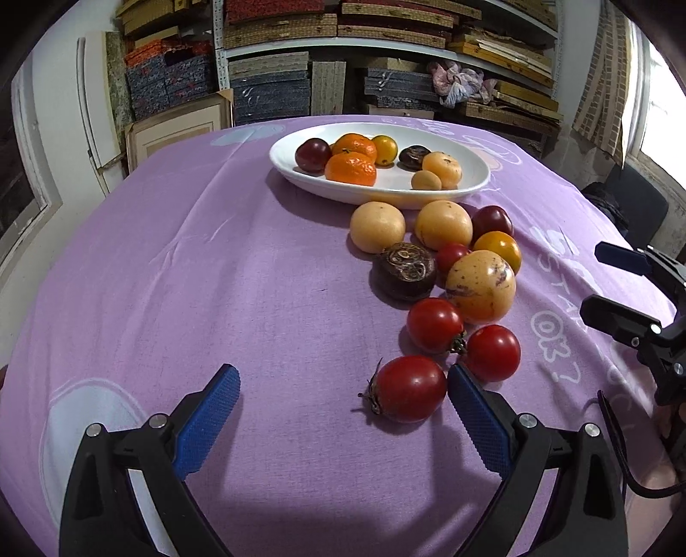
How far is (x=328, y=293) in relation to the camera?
172mm

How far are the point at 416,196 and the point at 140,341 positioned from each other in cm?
23.1

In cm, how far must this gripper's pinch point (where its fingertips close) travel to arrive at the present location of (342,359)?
1.0

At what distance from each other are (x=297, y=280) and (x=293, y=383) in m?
0.073

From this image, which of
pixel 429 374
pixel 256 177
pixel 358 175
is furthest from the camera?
pixel 256 177

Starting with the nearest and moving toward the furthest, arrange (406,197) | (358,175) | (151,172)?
(406,197) < (358,175) < (151,172)

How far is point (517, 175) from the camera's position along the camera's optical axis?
35.3 cm

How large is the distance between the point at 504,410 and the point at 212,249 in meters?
0.225

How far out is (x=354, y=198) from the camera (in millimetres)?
203

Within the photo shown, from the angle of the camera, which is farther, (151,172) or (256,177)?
(151,172)

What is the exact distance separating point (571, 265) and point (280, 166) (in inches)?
12.25

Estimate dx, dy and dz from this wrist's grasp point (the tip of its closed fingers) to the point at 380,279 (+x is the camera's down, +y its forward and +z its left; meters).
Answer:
(-0.043, 0.031, -0.023)

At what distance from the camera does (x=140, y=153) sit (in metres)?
0.939

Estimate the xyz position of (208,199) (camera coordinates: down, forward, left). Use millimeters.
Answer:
(-106, 262, 157)

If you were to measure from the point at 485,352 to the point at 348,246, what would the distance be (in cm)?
12.8

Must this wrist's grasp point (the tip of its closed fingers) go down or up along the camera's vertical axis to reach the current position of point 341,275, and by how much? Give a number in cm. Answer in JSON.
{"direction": "up", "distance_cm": 4.6}

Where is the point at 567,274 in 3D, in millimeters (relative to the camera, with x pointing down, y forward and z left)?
(-17, 180, -207)

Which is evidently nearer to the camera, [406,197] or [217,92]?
[406,197]

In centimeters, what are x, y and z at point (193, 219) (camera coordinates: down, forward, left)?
(-7.6, 23.6, 15.7)

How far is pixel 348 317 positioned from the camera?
159 millimetres

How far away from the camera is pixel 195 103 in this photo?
881mm

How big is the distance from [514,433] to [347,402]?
0.082 metres

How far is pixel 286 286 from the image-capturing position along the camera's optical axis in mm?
174

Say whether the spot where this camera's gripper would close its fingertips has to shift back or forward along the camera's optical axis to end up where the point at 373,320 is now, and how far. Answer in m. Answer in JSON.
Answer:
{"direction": "forward", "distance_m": 0.027}

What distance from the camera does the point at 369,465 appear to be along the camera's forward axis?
0.103 metres

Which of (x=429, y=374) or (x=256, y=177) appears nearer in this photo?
(x=429, y=374)

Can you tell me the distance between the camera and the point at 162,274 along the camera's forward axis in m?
0.183
